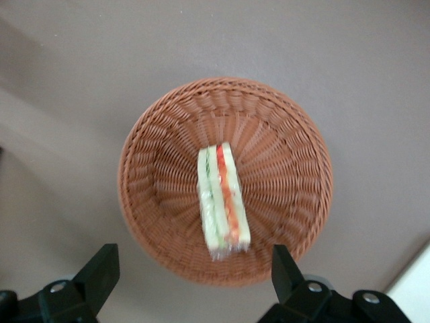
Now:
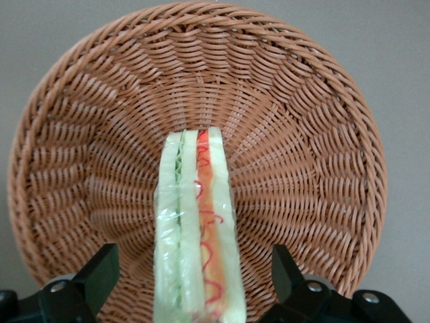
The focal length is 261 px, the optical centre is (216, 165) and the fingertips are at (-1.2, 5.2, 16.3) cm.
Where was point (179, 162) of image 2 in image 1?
[207, 166]
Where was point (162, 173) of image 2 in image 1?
[199, 173]
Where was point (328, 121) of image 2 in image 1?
[291, 129]
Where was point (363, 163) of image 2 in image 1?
[314, 152]
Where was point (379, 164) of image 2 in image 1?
[324, 152]
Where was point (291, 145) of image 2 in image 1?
[274, 146]
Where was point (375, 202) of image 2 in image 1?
[325, 173]
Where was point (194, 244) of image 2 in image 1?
[221, 207]
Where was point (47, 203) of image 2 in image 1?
[137, 199]
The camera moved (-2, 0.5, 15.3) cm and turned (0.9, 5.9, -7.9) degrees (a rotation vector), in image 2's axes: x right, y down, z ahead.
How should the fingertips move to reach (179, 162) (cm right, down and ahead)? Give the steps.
Same point in image 1: (207, 166)
Lens distortion: small
With the camera's turn undone = (207, 166) rotated by (-0.9, -5.9, 7.9) degrees = (180, 167)
Disparity in y = 167 - 162 = 5 px, too small to triangulate
Estimated depth ≈ 18.8 cm
Right of the camera = (x - centre x) * depth / focal length = (179 - 216) * 18.8 / 261 = -2.7 cm
Down from the camera = (y - centre y) * depth / focal length = (162 - 165) * 18.8 / 261 = -0.2 cm
From the fingertips = (right, down, depth) - fingertips = (-2.7, -0.2, 18.8) - (-1.2, 5.2, 16.3) = (-1.5, -5.4, 2.5) cm
Between the fingers? no
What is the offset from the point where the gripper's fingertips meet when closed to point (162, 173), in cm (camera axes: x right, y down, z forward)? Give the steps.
Same point in image 1: (199, 173)
Lens distortion: small, but the parallax is too slight for a reliable depth
Estimated depth ≈ 18.4 cm
Right of the camera = (x - centre x) * depth / focal length = (162 - 216) * 18.4 / 261 = -3.8 cm
Down from the camera = (y - centre y) * depth / focal length = (173 - 165) * 18.4 / 261 = 0.6 cm
From the fingertips = (right, down, depth) - fingertips = (-3.8, 0.6, 18.4) - (-1.2, 5.2, 16.3) = (-2.6, -4.6, 2.1) cm
Between the fingers? no
